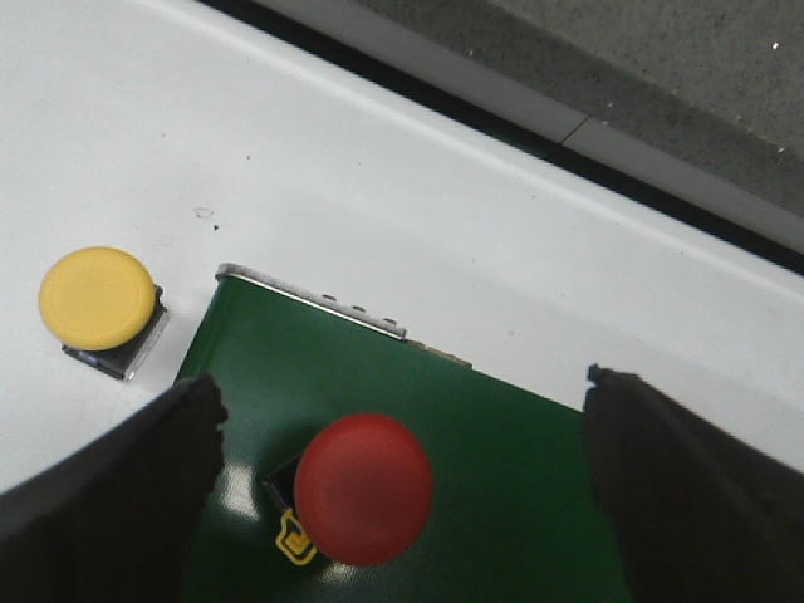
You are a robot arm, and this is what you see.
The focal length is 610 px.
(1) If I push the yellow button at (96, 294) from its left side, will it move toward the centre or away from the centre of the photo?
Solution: toward the centre
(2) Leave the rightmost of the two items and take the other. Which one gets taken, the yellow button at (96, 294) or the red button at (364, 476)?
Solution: the yellow button
